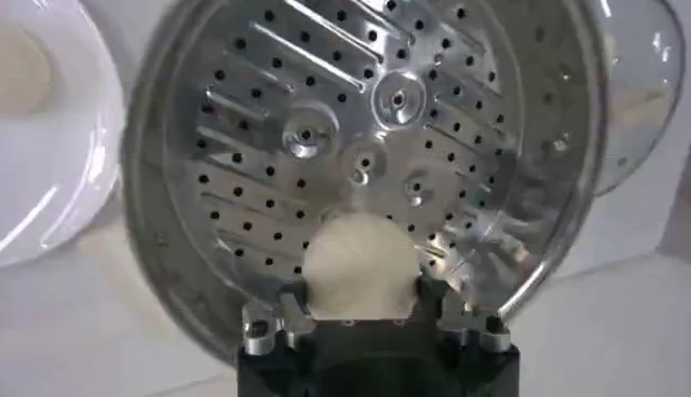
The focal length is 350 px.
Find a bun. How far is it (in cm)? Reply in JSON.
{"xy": [360, 267], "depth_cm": 21.4}
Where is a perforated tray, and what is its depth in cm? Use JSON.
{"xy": [367, 162], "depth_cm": 26.9}
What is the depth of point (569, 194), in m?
0.25
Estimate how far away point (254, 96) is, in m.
0.23
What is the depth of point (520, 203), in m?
0.29
